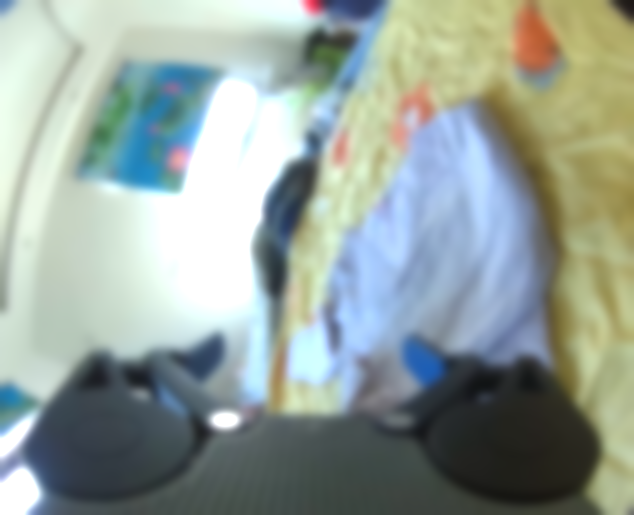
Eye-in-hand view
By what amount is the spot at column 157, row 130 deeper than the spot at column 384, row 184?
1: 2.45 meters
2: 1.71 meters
2
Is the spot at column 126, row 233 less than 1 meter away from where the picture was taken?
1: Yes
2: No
2
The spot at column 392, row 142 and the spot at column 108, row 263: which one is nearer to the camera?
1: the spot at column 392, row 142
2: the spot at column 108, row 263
1
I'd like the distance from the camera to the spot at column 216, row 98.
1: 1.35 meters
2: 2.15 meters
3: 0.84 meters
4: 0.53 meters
2
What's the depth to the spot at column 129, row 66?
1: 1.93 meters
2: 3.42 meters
1
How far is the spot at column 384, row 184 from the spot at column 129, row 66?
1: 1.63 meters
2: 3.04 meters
2
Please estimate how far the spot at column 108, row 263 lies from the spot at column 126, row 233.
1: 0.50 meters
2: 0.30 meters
2
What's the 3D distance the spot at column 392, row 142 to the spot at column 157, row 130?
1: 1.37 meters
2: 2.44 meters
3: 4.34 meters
2
